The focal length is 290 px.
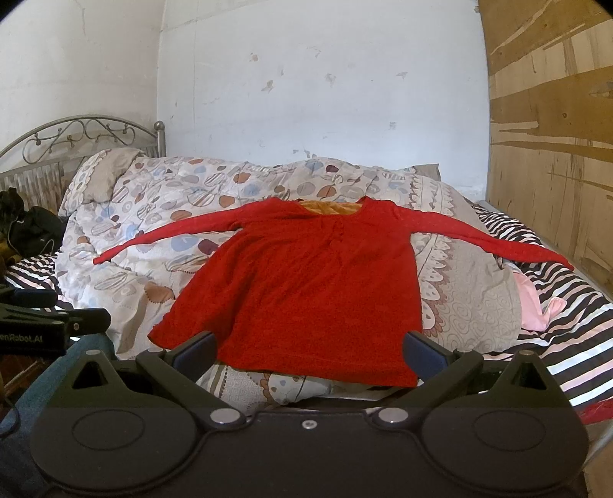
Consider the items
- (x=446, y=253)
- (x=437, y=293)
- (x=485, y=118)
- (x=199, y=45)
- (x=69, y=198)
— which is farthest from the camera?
(x=199, y=45)

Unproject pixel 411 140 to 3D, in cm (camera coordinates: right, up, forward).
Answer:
(60.0, 73.6, 151.6)

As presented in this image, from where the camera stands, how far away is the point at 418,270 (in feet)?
1.330

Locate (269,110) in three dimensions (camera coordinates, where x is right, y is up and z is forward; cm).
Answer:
(-26.2, 99.7, 165.2)

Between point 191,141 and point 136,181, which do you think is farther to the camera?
point 191,141

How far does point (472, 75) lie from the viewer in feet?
4.037

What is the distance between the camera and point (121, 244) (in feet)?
2.054

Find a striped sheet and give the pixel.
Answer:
(575, 330)

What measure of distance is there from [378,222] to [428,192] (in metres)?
0.294

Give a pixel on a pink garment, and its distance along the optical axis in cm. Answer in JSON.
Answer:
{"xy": [536, 307], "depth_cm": 34.3}

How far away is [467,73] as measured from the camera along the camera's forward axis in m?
1.238

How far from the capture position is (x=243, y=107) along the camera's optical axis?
66.13 inches

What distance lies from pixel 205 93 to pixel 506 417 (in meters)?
2.220

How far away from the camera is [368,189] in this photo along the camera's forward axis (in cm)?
83.9

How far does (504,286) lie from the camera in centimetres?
34.7

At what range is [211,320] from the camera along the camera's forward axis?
328 millimetres

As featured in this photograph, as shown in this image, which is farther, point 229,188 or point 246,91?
point 246,91

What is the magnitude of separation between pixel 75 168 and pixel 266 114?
1267 millimetres

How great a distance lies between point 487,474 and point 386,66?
6.095 feet
